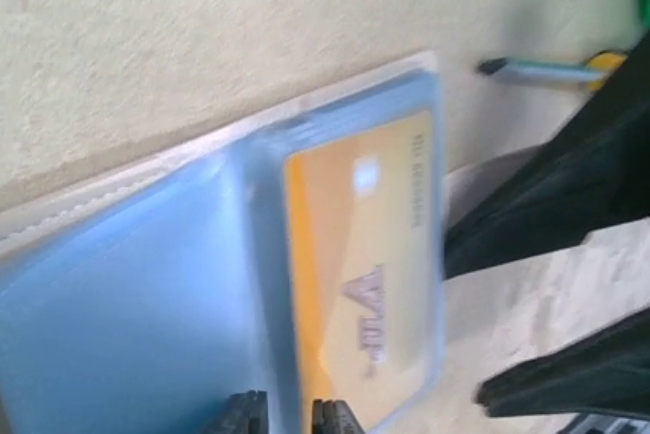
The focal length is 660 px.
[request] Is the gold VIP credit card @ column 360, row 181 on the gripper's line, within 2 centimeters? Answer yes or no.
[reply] no
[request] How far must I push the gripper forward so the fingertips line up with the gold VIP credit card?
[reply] approx. 5.0 centimeters
